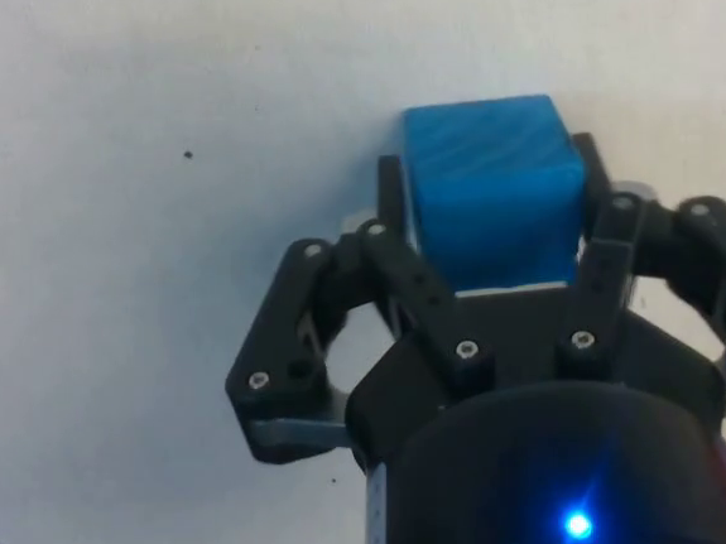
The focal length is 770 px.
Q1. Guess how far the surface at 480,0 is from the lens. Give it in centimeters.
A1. around 24.0 centimeters

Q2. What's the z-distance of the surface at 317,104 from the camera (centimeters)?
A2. around 25.9 centimeters

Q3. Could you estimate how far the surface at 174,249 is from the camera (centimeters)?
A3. around 29.2 centimeters

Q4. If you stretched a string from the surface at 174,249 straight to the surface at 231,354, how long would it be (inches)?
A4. around 2.2 inches

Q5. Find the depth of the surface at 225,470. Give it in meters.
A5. around 0.370 meters

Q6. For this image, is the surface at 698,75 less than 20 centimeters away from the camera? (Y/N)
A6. N

